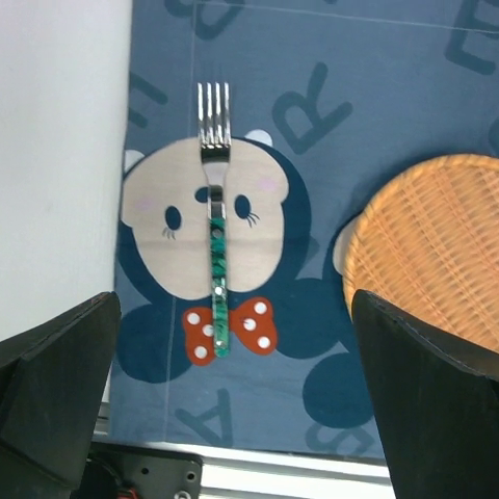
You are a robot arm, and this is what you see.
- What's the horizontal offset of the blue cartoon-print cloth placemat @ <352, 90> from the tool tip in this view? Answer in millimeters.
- 91 millimeters right
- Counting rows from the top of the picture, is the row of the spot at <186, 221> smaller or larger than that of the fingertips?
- smaller
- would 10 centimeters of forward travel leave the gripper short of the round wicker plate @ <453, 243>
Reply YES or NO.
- YES
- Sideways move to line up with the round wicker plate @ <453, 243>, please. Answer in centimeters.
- 17.8 centimeters right
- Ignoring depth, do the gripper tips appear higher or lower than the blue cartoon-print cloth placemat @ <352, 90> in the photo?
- lower
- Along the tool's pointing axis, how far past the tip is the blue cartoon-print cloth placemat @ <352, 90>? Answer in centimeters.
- 21.5 centimeters
